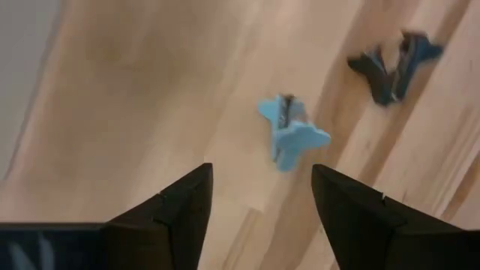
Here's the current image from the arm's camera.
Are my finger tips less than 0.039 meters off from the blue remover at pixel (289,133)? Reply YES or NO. NO
